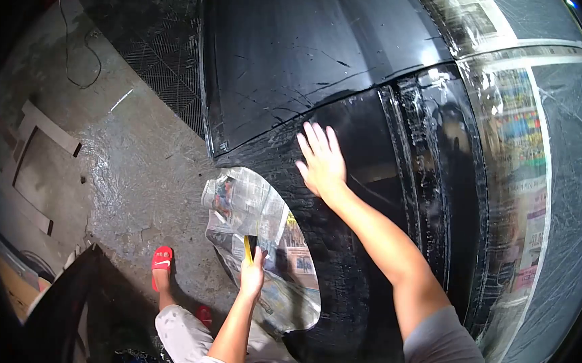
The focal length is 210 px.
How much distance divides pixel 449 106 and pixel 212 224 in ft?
3.406

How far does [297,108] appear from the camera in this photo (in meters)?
0.513

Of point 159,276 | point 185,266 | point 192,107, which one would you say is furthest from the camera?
point 192,107

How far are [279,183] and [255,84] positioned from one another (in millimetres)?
328

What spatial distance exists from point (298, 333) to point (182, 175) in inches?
40.73

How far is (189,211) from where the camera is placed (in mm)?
1118

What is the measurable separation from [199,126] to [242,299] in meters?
1.123

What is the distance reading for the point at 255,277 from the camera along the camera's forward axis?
15.86 inches

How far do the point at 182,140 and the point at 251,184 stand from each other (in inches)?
26.63

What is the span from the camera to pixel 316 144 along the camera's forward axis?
18.61 inches

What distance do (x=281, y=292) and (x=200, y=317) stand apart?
67.4 centimetres

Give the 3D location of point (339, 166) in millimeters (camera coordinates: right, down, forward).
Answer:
(103, -33, 437)

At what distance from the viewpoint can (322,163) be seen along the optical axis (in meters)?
0.457

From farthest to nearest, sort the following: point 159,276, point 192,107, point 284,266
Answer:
point 192,107, point 159,276, point 284,266

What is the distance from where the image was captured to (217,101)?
0.843 metres

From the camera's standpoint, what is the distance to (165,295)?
70.1cm

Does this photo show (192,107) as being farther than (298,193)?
Yes

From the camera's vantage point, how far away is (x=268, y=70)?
0.556 metres

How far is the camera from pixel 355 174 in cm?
84.9

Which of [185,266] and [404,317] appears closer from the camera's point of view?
[404,317]

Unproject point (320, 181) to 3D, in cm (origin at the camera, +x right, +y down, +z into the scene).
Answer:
(6.4, 0.0, 44.9)

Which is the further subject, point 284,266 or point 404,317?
point 284,266

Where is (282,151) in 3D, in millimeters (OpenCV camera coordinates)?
(-23, -83, 577)
